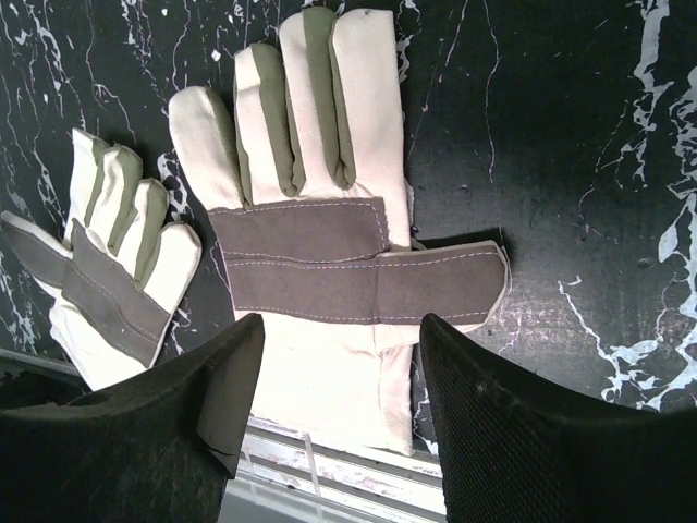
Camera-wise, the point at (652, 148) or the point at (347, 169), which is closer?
Pretty sure it's the point at (652, 148).
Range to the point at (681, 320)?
18.9 cm from the camera.
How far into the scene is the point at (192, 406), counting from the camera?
It's roughly 8.0 cm from the lens.
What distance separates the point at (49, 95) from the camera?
It's about 34.5 cm away.
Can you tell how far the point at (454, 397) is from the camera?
Roughly 10.2 cm from the viewpoint.
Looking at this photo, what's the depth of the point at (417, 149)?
Close to 22.1 cm.
